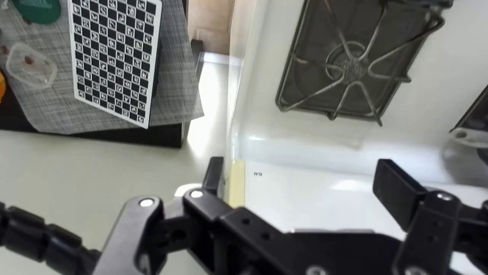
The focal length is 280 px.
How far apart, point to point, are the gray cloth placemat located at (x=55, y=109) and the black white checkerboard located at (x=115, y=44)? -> 28.1 centimeters
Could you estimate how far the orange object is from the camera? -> 68.3 centimeters
